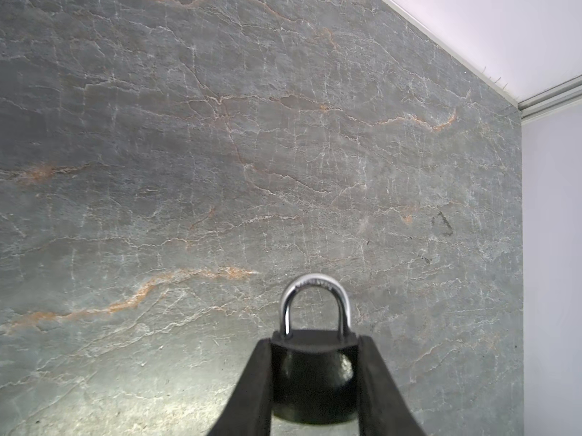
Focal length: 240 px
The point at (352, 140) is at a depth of 31.3 cm.
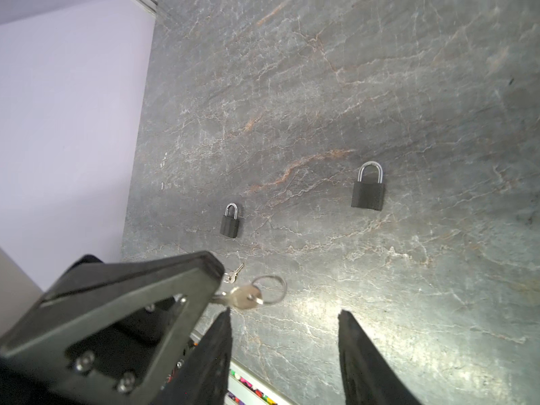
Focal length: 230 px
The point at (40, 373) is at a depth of 9.8 cm.
